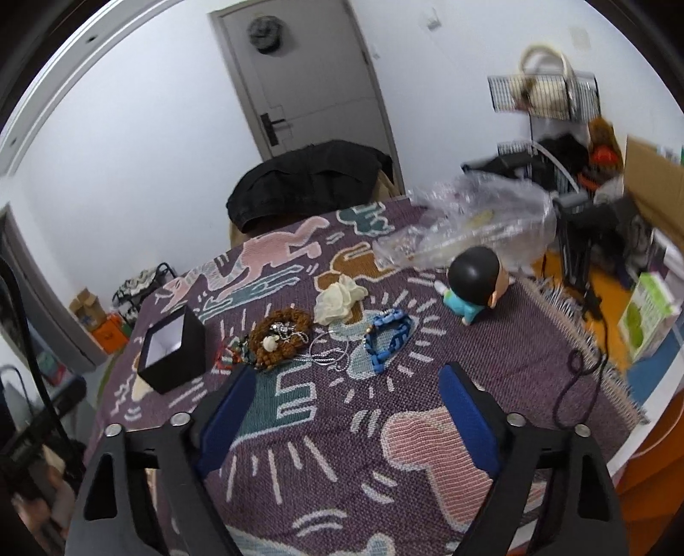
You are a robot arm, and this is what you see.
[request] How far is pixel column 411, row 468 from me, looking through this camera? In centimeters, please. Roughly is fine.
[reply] About 19 centimetres.
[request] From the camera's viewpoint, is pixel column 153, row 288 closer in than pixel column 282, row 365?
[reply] No.
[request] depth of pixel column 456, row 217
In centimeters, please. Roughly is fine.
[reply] Depth: 34 centimetres.
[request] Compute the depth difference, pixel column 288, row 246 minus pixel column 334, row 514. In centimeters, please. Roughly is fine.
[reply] 38 centimetres more distance.
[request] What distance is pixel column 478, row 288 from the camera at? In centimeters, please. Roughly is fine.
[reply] About 24 centimetres.
